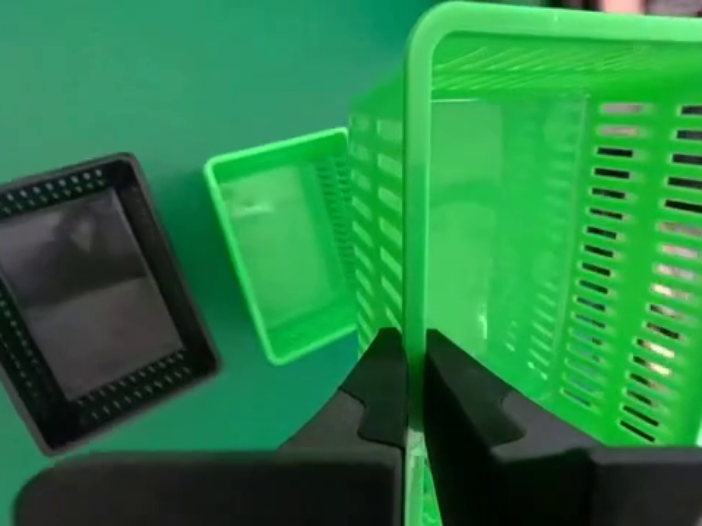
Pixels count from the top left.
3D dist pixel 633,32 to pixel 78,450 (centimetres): 38
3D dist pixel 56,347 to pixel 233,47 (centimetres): 26
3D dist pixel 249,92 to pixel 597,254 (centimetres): 31
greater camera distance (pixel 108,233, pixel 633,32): pixel 108,233
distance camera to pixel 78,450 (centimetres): 33
